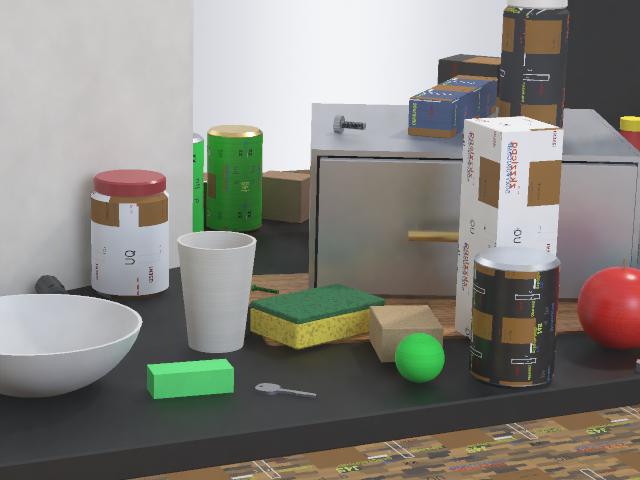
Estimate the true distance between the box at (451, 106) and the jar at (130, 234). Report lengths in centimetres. 36 centimetres
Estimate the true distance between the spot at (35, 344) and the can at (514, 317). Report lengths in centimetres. 42 centimetres
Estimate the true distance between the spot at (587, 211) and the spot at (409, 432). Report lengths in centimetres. 38 centimetres
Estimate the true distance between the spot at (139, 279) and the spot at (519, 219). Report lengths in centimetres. 40 centimetres
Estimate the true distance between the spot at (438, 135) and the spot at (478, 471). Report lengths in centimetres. 186 centimetres
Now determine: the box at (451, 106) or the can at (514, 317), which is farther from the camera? the box
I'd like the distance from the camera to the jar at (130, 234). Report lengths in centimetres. 159 centimetres
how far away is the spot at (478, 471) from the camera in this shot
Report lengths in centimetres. 342 centimetres
